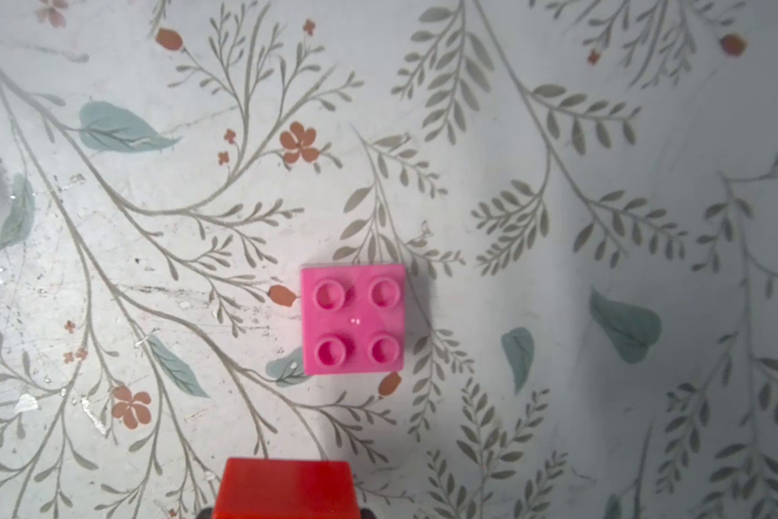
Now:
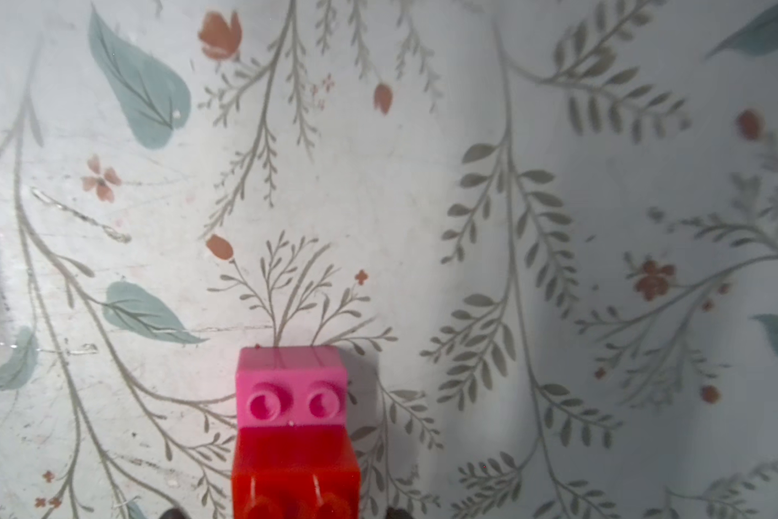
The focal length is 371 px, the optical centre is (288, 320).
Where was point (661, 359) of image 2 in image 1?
[657, 20]
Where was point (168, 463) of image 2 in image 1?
[176, 283]
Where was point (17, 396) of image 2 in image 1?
[26, 248]
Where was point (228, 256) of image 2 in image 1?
[178, 45]
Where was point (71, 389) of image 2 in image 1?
[70, 227]
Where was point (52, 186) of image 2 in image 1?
[12, 28]
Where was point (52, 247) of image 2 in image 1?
[24, 87]
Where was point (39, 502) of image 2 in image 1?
[68, 357]
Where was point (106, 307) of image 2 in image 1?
[82, 132]
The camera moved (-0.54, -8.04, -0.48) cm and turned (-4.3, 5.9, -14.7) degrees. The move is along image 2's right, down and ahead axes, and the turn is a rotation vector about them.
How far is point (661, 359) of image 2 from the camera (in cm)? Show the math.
In image 1: (657, 20)
Lens distortion: small, but non-square pixels can throw off triangulation
Estimated depth ≈ 13.1 cm
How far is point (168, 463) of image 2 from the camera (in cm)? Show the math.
In image 1: (176, 283)
Lens distortion: small, but non-square pixels can throw off triangulation
Estimated depth ≈ 13.1 cm
